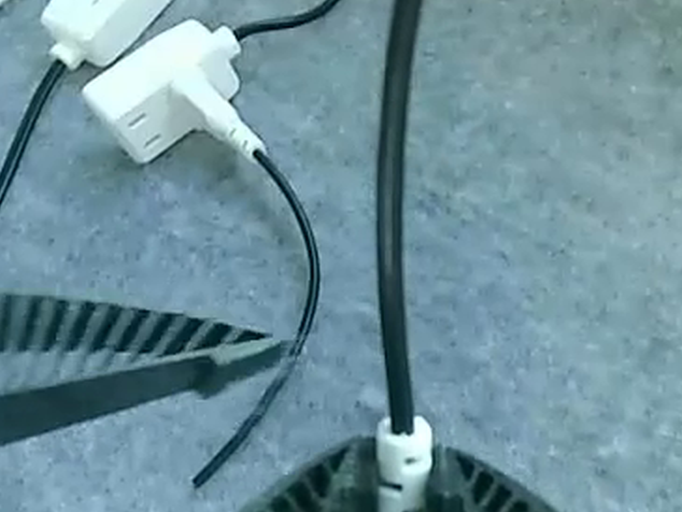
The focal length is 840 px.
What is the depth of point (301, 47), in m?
0.314
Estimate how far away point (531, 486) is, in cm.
23.8
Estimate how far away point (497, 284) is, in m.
0.265
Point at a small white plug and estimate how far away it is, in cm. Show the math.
Location: (135, 99)
Edges: (111, 129), (236, 43)
Size in the image = √((236 − 111)² + (129 − 43)²) = 152 px
Real size ≈ 5.1 cm
Depth = focal length × real size / size in the image = 840 × 5.1 / 152 = 28.2 cm
